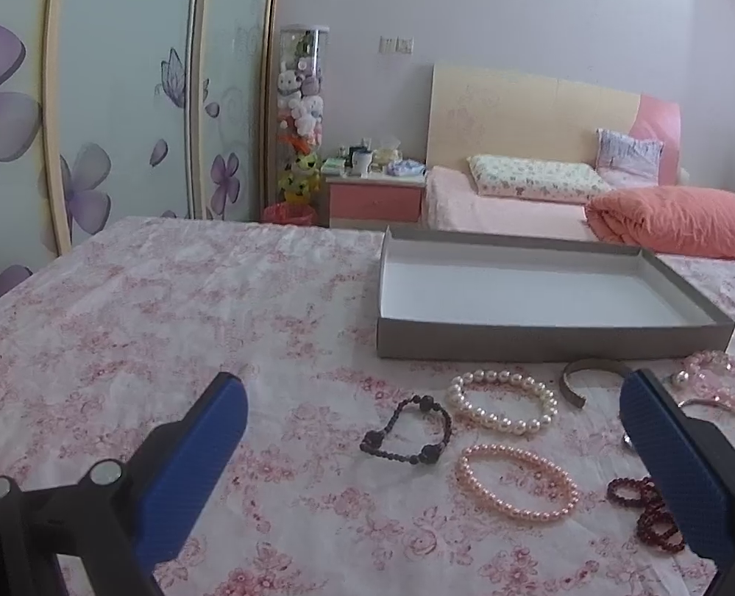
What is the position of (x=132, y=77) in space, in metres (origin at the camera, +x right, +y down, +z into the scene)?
(-0.696, -0.592, 1.048)

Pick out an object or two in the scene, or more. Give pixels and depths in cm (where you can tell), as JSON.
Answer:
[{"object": "pink pearl bracelet", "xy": [516, 483]}, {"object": "white pearl bracelet", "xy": [502, 403]}, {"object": "dark bead bracelet", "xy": [408, 431]}, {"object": "floral bedspread", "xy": [143, 331], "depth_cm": 34.7}, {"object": "shallow grey tray", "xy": [548, 342], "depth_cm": 31.8}, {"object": "dark red bead strand", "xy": [647, 504]}]

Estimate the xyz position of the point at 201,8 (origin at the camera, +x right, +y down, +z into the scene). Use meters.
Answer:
(-0.622, -0.971, 1.261)

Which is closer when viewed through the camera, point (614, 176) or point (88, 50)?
point (88, 50)

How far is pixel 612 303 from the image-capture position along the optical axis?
16.25 inches

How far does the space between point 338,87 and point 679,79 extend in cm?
197.8

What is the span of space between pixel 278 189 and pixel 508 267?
2000 millimetres

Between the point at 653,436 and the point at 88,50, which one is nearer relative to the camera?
the point at 653,436

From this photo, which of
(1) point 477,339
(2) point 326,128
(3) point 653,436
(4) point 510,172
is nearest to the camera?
(3) point 653,436

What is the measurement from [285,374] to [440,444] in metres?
0.12

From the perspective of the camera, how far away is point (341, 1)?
6.390 ft

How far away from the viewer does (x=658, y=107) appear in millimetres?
1966

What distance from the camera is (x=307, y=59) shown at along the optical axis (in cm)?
192.8

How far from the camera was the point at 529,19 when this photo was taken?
1.90 m

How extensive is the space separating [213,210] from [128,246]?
131.5cm

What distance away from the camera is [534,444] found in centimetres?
25.4

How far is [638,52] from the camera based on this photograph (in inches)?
74.70

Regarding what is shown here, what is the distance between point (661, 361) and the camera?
1.057 ft
